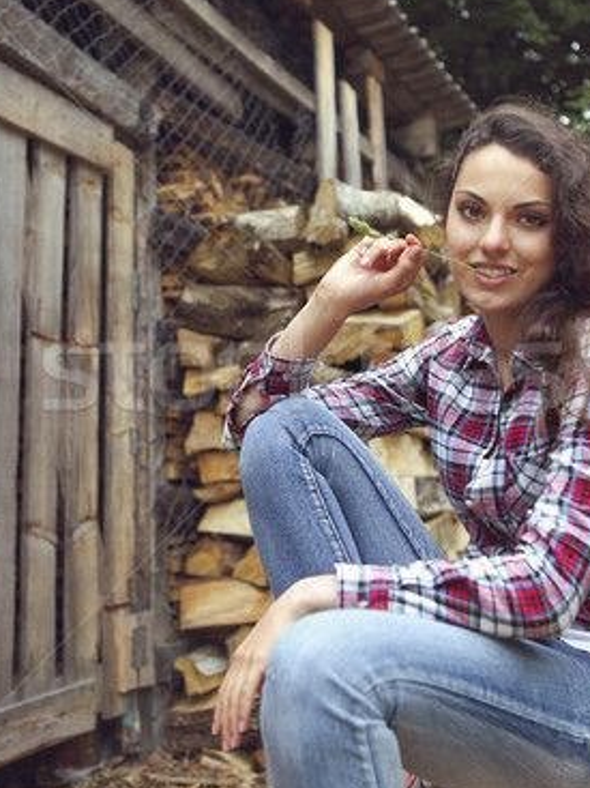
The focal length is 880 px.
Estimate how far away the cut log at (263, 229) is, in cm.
343.8
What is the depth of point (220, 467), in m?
3.285
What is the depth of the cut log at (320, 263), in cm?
338.1
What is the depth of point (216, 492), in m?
3.307
